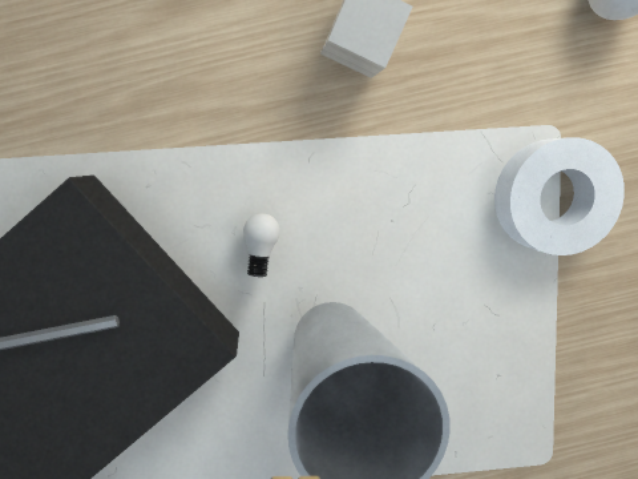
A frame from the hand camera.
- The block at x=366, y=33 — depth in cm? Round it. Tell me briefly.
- That's 25 cm.
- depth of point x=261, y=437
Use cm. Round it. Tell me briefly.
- Looks like 31 cm.
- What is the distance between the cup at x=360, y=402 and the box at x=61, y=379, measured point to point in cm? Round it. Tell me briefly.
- It comes to 16 cm.
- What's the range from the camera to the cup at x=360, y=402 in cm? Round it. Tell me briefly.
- It's roughly 27 cm from the lens.
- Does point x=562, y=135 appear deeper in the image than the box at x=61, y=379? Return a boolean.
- True
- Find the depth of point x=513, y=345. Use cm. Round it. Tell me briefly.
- Its depth is about 32 cm.
